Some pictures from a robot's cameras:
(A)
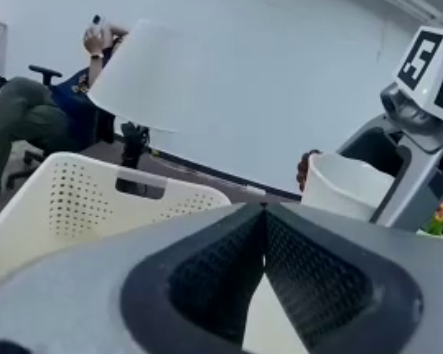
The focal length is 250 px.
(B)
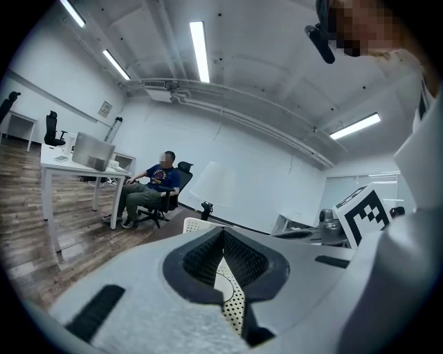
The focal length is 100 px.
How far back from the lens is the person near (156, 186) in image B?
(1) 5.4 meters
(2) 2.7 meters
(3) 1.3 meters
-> 3
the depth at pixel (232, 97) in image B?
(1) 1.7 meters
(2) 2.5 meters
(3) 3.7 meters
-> 2
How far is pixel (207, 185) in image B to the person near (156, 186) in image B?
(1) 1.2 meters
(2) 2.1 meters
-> 1
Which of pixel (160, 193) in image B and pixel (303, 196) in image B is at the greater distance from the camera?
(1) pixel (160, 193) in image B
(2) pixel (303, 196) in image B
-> 2
